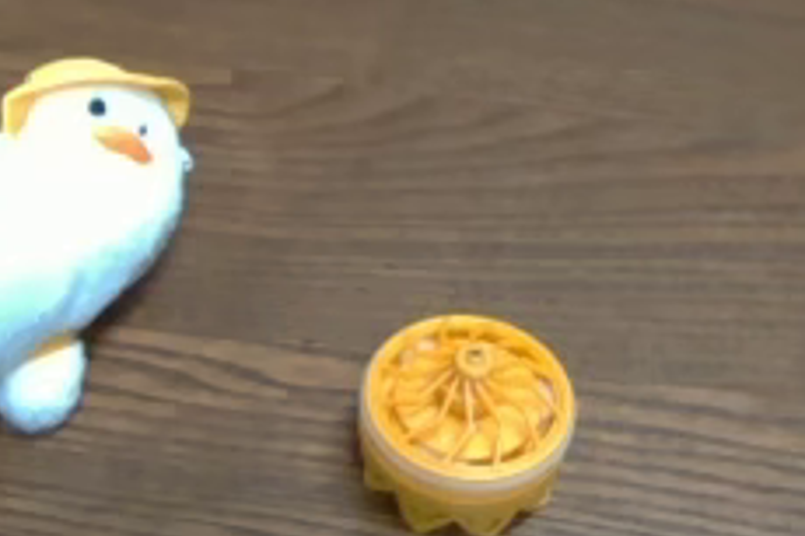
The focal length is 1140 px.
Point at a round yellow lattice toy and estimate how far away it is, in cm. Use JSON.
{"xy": [467, 387], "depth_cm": 27.4}
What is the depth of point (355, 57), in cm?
41.7
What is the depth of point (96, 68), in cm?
31.6
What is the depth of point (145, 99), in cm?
31.4
